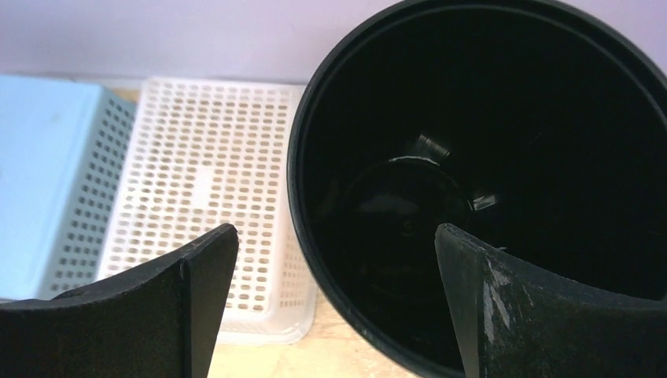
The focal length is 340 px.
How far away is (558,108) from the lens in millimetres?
259

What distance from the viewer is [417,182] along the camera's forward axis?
0.381m

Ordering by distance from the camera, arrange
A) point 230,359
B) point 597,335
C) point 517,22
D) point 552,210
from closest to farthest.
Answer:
point 597,335 → point 517,22 → point 552,210 → point 230,359

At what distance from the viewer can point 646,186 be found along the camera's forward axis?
216 mm

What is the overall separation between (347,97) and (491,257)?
0.171 meters

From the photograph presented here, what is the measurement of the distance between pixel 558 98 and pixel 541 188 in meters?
0.082

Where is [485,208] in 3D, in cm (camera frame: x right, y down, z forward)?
(15.4, 1.4, 36.1)

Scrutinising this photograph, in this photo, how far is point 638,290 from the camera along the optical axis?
0.206m

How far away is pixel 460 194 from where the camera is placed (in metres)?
0.378

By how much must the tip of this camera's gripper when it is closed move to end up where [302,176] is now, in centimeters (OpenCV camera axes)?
(-2.0, -2.6, 4.9)

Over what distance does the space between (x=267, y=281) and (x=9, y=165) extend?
0.342m

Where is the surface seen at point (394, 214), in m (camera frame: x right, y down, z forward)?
(0.060, 0.022, 0.375)

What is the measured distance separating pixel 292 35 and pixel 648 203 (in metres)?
0.399

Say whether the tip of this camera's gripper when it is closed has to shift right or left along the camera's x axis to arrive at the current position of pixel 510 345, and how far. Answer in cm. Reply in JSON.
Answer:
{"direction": "right", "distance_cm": 4.5}

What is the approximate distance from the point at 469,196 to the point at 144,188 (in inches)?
14.23

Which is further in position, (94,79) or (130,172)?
(94,79)

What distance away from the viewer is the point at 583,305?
6.1cm

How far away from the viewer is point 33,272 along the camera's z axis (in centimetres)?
37.1

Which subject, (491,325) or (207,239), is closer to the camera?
(491,325)

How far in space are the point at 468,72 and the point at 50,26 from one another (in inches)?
20.46

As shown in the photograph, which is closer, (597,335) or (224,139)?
(597,335)

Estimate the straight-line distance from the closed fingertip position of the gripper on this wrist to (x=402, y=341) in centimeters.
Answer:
8.0

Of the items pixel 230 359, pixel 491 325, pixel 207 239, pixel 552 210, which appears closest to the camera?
pixel 491 325

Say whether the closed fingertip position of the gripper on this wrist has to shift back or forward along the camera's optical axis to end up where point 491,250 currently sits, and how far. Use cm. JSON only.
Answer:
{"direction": "back", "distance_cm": 4.2}

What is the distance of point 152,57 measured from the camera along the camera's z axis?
1.601ft

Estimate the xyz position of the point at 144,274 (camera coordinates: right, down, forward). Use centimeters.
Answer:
(-5.1, 2.1, 8.9)

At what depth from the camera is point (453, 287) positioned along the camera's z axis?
12.9 cm
